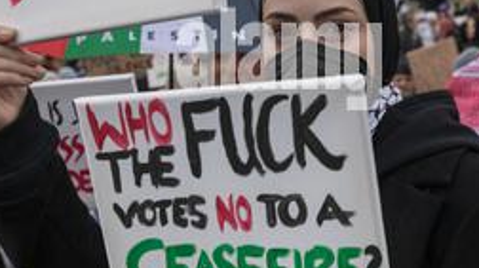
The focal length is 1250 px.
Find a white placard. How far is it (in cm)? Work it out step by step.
Position in the image: (242, 194)
Edges: (90, 168), (379, 217)
Size in pixels = sqrt((379 - 90)**2 + (217 - 168)**2) = 293 px
Physical size ~ 42.2 cm
Distance = focal length * physical size / size in pixels = 1250 * 42.2 / 293 = 180.0 cm
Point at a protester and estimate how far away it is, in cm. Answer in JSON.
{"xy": [413, 170], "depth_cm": 195.5}
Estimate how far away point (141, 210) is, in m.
1.882
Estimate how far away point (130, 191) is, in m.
1.885
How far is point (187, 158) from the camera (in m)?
1.842
